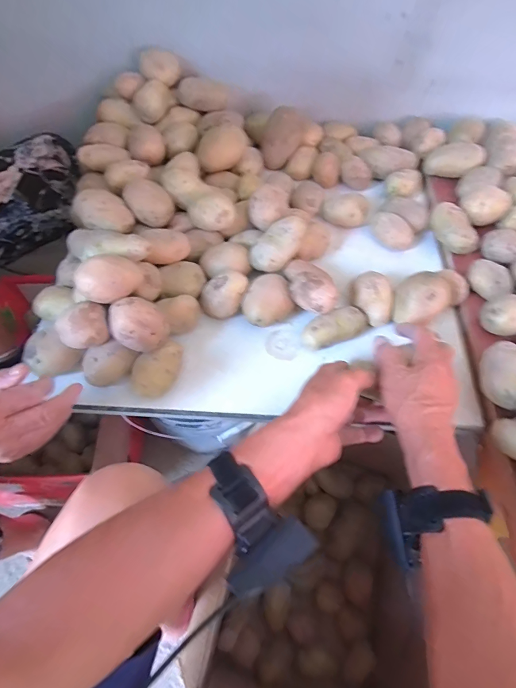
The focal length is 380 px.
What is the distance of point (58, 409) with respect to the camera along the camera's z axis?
35.1 centimetres

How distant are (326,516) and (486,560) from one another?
1.664ft

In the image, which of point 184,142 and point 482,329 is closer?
point 482,329

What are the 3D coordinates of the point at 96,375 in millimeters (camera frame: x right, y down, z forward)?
(-194, 38, 458)

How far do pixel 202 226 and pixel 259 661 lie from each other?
2.274ft

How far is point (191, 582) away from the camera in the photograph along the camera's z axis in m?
0.278

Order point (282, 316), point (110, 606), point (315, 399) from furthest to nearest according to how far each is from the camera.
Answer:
point (282, 316) → point (315, 399) → point (110, 606)

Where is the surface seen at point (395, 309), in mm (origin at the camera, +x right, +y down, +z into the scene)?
(187, -47, 519)

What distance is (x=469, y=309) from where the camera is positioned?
54.1 cm

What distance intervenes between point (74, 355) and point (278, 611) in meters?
0.558

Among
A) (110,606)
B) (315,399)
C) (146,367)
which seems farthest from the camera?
(146,367)

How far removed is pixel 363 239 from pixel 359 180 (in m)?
0.126

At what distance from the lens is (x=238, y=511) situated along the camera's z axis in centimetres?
29.0

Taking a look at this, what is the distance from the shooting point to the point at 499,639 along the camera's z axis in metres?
0.239

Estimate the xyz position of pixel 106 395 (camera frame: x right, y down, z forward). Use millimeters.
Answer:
(-190, 65, 479)

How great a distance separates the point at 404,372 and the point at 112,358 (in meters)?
0.333

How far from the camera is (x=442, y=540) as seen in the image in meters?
0.295

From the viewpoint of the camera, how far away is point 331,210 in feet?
2.004

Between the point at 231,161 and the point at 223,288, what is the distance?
0.853 ft

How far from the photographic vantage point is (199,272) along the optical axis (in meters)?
0.526

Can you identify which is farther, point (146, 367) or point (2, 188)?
point (2, 188)

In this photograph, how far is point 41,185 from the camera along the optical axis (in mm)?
678
